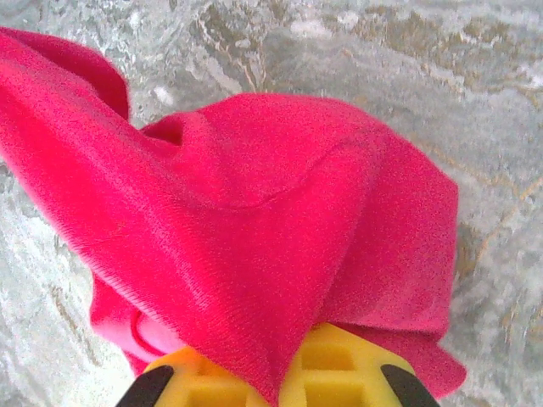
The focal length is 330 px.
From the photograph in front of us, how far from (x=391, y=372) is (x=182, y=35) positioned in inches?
13.77

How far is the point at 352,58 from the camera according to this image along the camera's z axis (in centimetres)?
24.3

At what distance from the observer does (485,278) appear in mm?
192

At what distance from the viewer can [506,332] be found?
0.185 metres

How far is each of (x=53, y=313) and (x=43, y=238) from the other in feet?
0.301

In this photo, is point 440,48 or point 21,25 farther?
point 21,25

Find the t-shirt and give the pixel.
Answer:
(255,203)

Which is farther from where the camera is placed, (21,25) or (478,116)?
(21,25)

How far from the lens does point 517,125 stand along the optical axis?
19.2 centimetres

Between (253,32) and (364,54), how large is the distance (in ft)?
0.342

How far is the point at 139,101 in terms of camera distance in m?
0.346

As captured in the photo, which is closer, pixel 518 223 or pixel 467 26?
pixel 518 223

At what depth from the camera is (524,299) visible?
18.2 centimetres

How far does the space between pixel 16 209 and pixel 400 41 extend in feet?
1.619

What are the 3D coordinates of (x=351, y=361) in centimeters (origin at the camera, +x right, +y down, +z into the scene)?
(1.6, 3.2, 6.7)

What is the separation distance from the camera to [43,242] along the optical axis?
401 mm

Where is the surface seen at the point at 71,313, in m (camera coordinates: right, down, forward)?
(-0.222, 0.121, 0.363)

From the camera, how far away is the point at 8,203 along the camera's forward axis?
1.471ft
